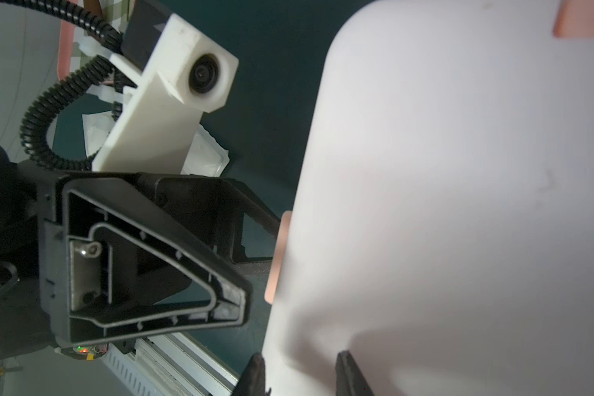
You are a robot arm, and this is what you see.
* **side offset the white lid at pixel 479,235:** 5.1 cm to the right
